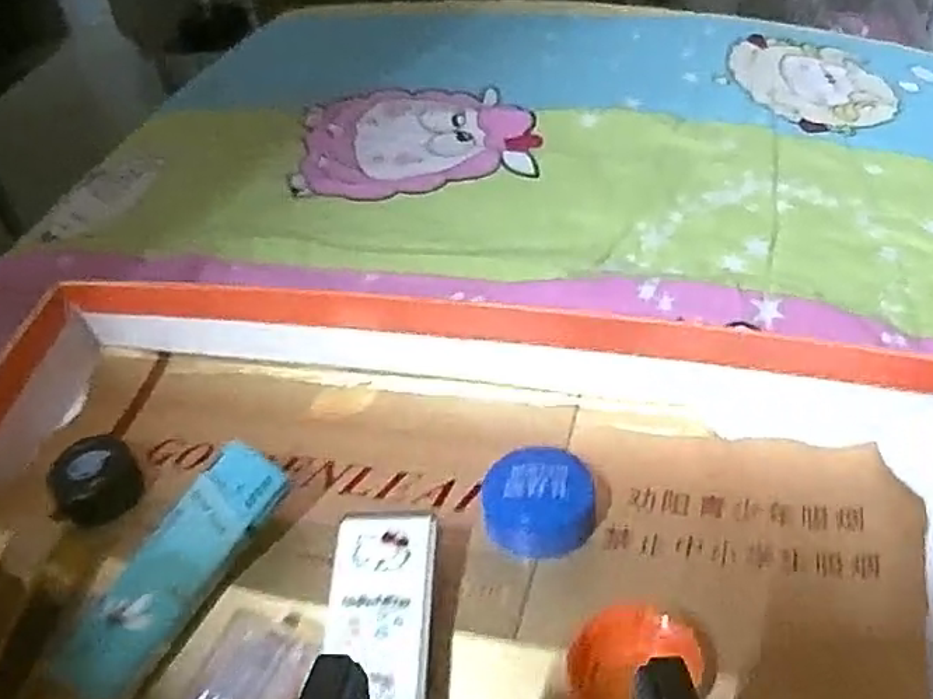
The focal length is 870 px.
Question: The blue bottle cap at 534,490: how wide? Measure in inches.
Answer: about 1.1 inches

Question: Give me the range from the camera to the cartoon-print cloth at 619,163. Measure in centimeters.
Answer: about 34.5 centimeters

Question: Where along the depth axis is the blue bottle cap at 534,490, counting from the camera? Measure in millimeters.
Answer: about 220 millimeters

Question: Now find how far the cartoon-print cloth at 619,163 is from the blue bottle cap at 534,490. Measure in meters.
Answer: about 0.185 meters

